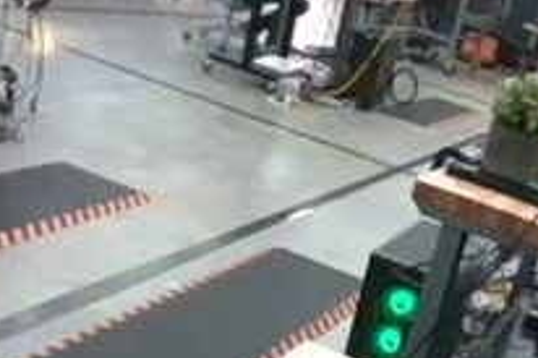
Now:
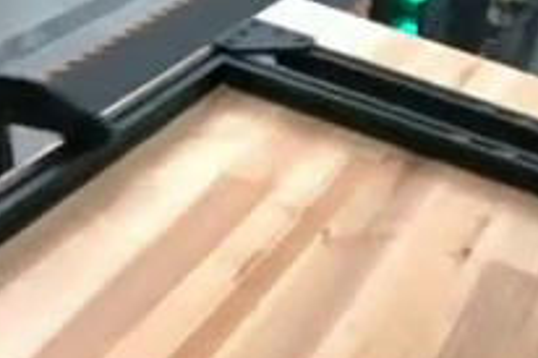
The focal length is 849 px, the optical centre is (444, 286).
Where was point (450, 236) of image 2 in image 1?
out of view
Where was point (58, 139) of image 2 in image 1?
out of view
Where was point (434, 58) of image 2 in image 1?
out of view
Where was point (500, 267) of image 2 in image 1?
out of view
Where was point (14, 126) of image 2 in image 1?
out of view
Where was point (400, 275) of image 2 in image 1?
out of view
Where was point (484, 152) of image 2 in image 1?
out of view
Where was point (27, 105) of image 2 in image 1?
out of view
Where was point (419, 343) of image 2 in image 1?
out of view
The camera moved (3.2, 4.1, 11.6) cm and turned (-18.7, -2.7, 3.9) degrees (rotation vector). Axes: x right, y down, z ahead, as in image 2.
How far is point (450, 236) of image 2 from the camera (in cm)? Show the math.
Same point in image 1: out of view, so can't triangulate
Estimated depth: about 55.4 cm
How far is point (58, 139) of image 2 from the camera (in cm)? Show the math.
Same point in image 1: out of view, so can't triangulate
Estimated depth: about 52.5 cm
